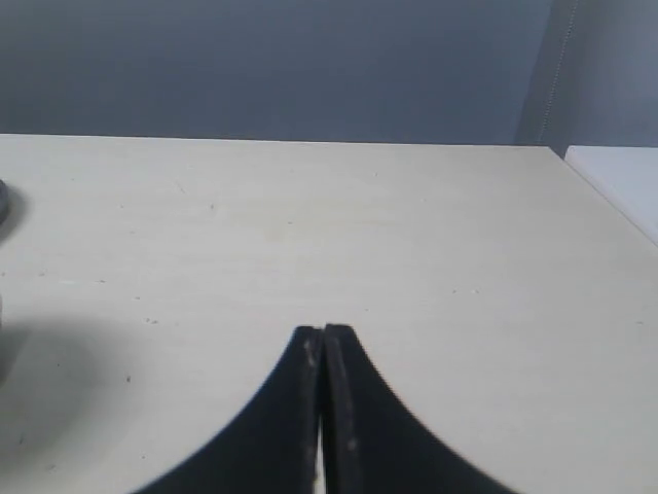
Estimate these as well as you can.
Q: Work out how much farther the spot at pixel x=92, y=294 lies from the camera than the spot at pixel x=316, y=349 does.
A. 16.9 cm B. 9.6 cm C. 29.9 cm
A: C. 29.9 cm
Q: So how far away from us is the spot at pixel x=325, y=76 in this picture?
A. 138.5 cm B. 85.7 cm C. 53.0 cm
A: B. 85.7 cm
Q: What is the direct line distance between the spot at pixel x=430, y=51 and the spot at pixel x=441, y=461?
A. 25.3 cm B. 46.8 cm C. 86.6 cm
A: C. 86.6 cm
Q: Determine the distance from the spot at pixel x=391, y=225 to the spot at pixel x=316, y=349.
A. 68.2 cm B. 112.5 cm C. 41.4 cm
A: C. 41.4 cm
